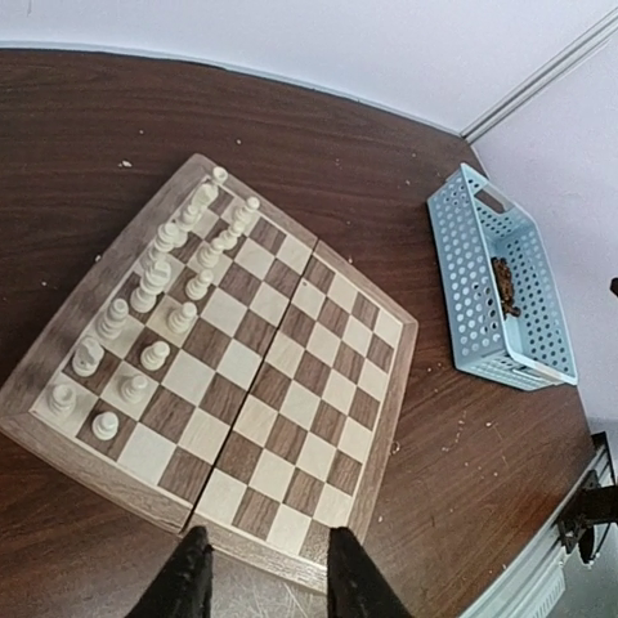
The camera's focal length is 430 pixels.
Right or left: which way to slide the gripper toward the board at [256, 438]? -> left
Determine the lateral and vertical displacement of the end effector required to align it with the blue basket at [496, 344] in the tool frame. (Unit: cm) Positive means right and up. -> [+24.7, -11.3]
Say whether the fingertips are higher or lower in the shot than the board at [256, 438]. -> lower
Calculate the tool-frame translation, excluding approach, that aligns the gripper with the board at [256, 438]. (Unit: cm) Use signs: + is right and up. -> [-1.0, -11.5]
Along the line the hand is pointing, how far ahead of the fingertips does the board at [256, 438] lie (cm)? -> 18.0
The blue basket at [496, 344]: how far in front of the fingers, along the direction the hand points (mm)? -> 322
